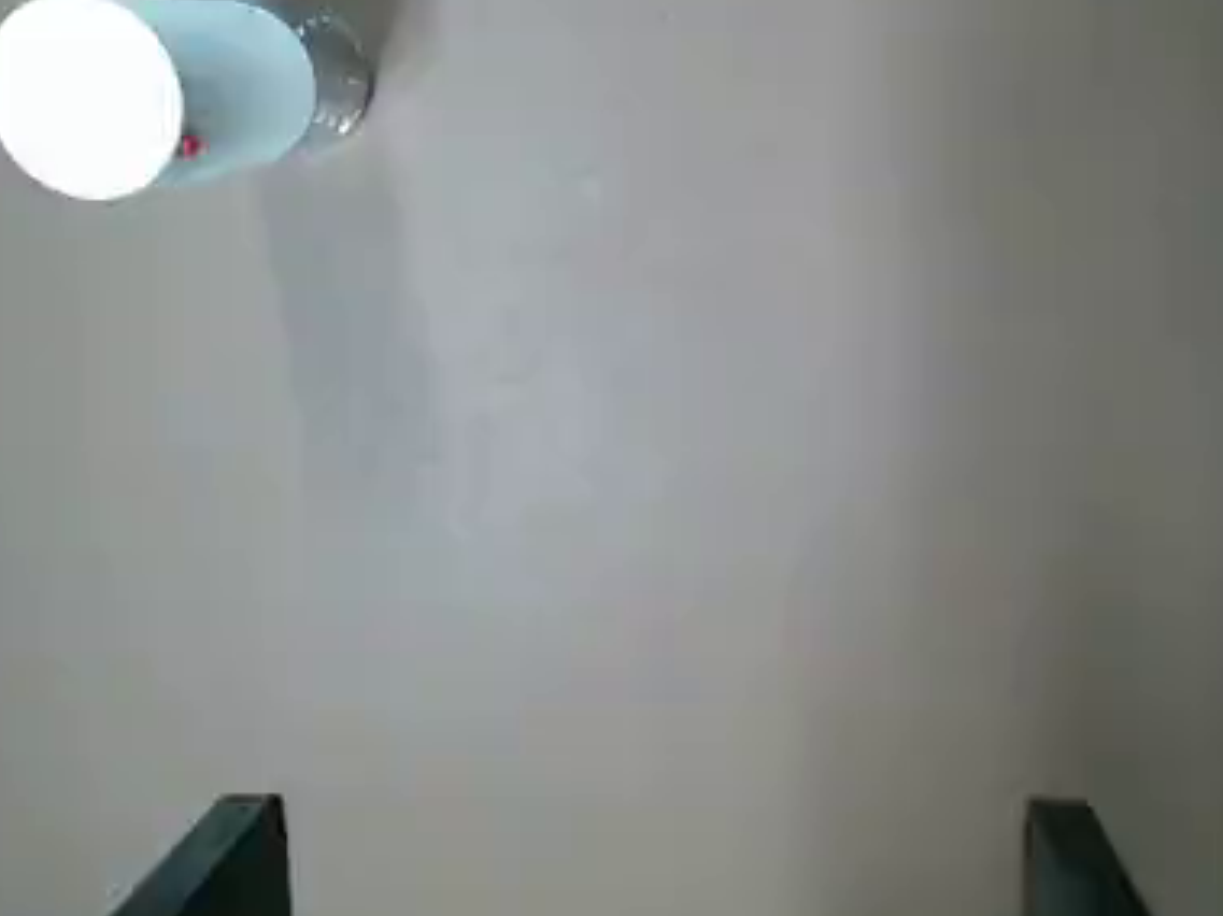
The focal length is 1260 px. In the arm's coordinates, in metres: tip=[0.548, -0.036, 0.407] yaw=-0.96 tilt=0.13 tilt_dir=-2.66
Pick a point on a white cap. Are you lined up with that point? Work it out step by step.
White cap: at (75, 79)
Spot straight below the gripper: (743, 292)
Error right in the picture ≈ -0.189 m
Error up in the picture ≈ 0.092 m
Picture right, in the arm's axes = (cos(yaw), sin(yaw)) = (cos(-0.96), sin(-0.96)) = (0.574, -0.819)
Picture up, in the arm's axes = (-sin(yaw), cos(yaw)) = (0.819, 0.574)
Move = error right · picture right + error up · picture up = -0.189 · (0.574, -0.819) + 0.092 · (0.819, 0.574) = (-0.033, 0.208) m
Goal = tip + move = (0.548, -0.036) + (-0.033, 0.208) = (0.515, 0.172) m
Length of the move = √((-0.033)² + 0.208²) = 0.211 m
Lined up (within 0.02 m)? 0.211 ≥ 0.02, so no
